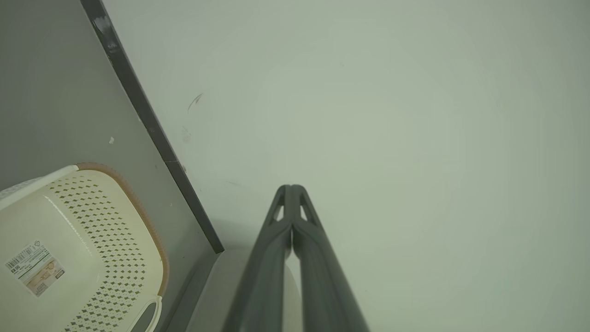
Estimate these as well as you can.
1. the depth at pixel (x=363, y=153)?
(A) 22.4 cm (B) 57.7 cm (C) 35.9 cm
B
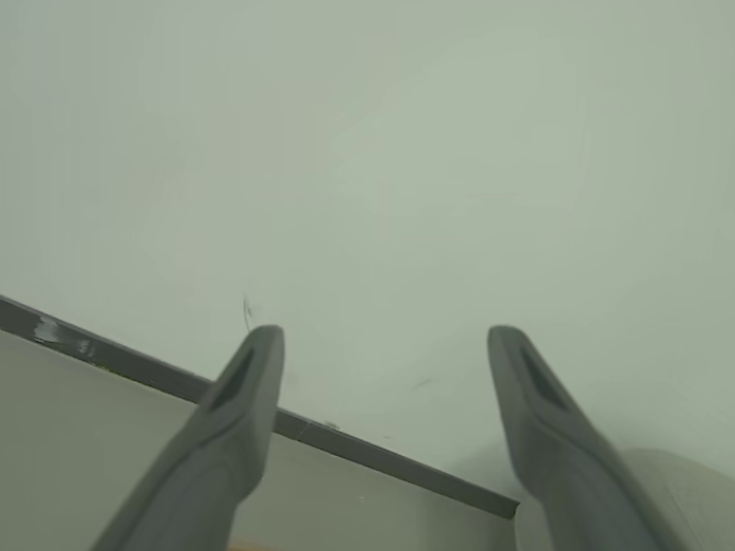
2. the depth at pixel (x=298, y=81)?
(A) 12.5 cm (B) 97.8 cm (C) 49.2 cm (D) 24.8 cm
C
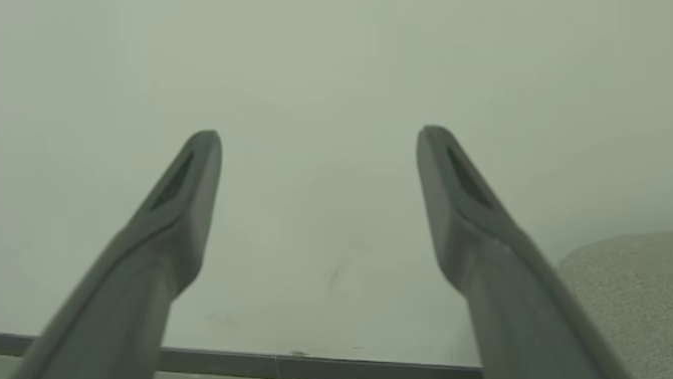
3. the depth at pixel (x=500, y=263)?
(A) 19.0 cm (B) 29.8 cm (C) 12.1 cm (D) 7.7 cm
D
